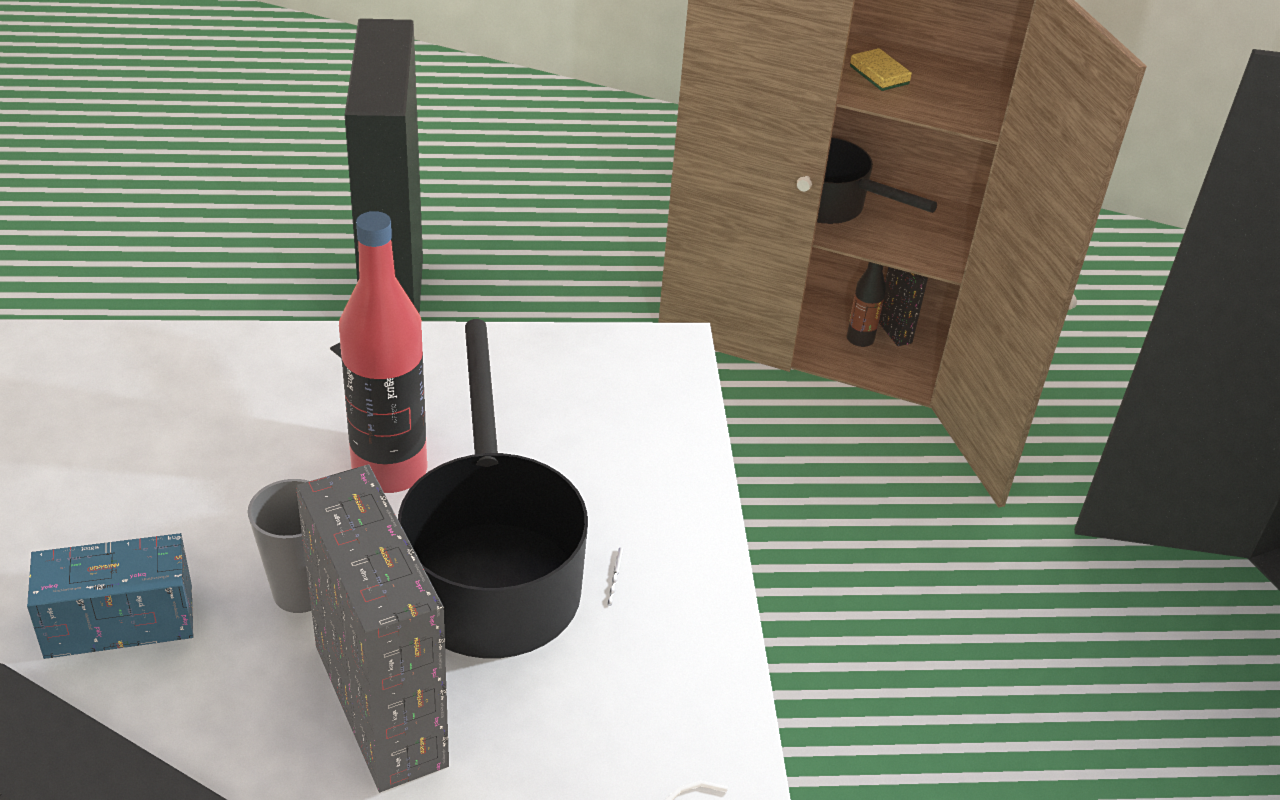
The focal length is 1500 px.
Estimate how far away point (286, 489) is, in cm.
133.9
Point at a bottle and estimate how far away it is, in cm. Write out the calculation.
Location: (383, 365)
Endpoints: (341, 353), (422, 350)
Size in the image = √((422 − 341)² + (353 − 350)²) = 81 px
Real size ≈ 7.4 cm
Depth = focal length × real size / size in the image = 1500 × 7.4 / 81 = 137.0 cm
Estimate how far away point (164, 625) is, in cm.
131.6
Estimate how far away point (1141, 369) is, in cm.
250.7
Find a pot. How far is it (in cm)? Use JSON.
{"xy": [497, 535], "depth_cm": 144.8}
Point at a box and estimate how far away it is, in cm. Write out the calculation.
Location: (110, 595)
Endpoints: (27, 606), (191, 586)
Size in the image = √((191 − 27)² + (606 − 586)²) = 165 px
Real size ≈ 13.3 cm
Depth = focal length × real size / size in the image = 1500 × 13.3 / 165 = 120.9 cm
